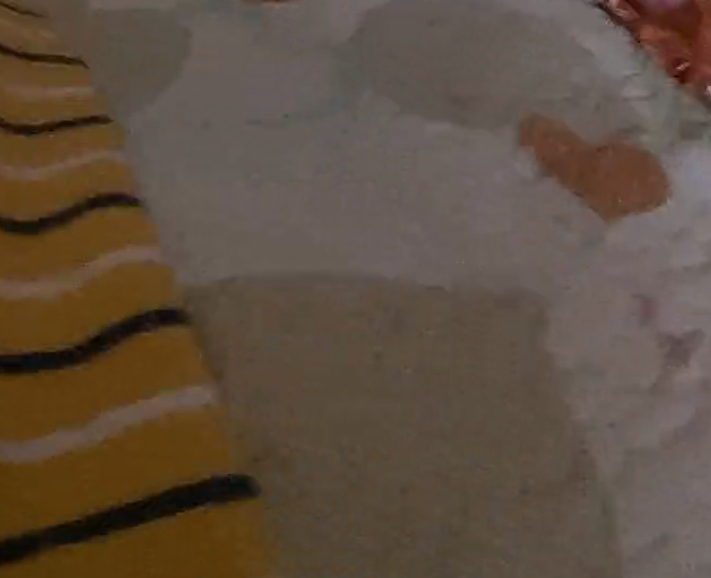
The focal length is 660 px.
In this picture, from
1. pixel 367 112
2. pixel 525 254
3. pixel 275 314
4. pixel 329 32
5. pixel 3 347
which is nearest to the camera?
pixel 3 347

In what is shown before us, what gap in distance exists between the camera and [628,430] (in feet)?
0.433

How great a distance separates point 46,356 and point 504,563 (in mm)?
93

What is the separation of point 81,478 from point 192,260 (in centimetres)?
5.7

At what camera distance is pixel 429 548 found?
0.353ft

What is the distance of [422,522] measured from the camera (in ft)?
0.363

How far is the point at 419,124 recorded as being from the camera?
184mm

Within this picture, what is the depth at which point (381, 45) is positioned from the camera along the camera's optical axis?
0.208 metres

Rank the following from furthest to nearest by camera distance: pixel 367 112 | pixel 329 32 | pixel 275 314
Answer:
pixel 329 32 > pixel 367 112 > pixel 275 314

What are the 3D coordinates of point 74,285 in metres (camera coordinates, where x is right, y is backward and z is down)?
(-0.056, -0.127, -0.002)

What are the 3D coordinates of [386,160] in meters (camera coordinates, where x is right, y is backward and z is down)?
(0.009, -0.172, -0.034)

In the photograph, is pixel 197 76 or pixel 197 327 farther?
pixel 197 76

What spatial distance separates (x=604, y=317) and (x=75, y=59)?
16.7cm

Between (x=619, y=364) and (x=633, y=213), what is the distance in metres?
0.057

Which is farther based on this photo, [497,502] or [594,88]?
[594,88]

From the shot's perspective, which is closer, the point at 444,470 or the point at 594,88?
the point at 444,470

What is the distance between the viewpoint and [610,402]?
136mm

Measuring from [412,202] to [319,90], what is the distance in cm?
4.8

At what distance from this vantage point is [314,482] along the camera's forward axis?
11.2 cm

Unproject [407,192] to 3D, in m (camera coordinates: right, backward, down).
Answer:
(0.013, -0.165, -0.024)

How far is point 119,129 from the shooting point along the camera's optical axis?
0.167 meters

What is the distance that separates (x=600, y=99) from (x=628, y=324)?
0.099 meters

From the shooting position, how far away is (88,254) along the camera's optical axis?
0.133m
